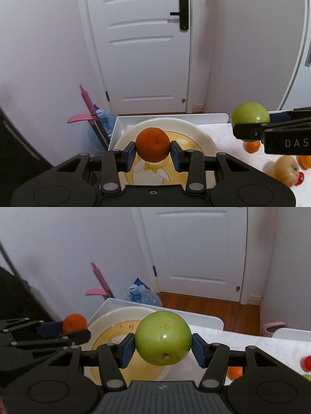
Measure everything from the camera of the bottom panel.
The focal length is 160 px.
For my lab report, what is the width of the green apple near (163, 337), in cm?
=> Something like 4.6 cm.
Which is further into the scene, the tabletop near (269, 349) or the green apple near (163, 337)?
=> The tabletop, I'd say.
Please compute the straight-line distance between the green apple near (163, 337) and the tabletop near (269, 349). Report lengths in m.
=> I get 0.246 m.
